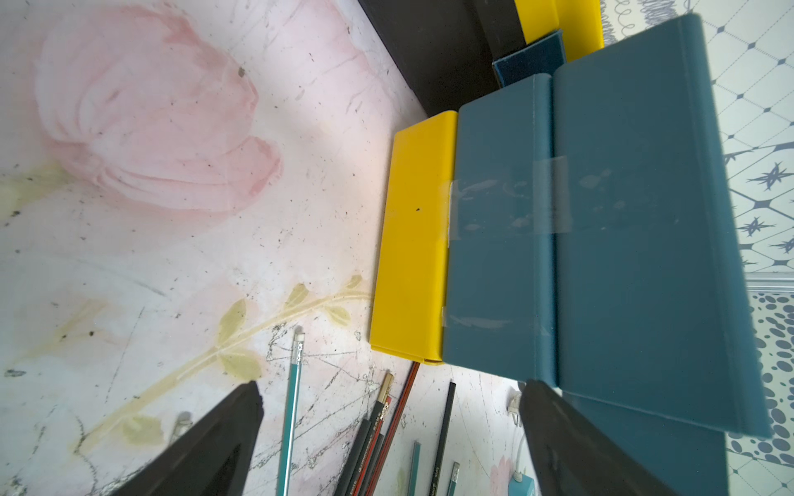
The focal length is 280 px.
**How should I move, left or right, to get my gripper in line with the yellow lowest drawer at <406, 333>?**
right

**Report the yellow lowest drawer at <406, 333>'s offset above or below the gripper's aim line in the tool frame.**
down by 7.2 centimetres

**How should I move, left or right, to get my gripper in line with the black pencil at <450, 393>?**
right

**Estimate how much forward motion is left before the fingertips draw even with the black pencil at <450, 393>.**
approximately 17.5 centimetres

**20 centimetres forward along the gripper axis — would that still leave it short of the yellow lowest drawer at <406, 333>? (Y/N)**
N

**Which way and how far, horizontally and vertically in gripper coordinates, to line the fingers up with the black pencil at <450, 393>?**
right by 7.7 centimetres / down by 23.7 centimetres

